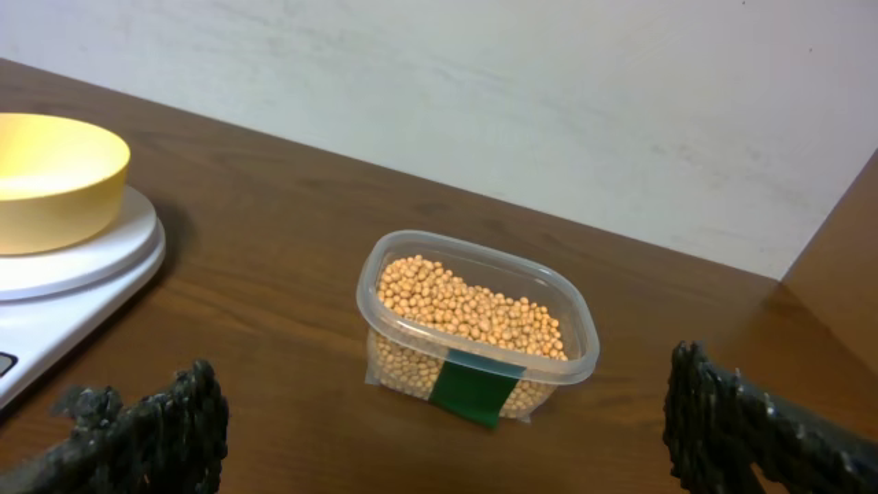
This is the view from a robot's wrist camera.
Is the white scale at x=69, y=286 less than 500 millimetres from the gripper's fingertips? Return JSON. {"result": true}
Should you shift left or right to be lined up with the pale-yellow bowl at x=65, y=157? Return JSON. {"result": "left"}
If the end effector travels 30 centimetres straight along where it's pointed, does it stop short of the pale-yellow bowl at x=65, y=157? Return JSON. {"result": false}
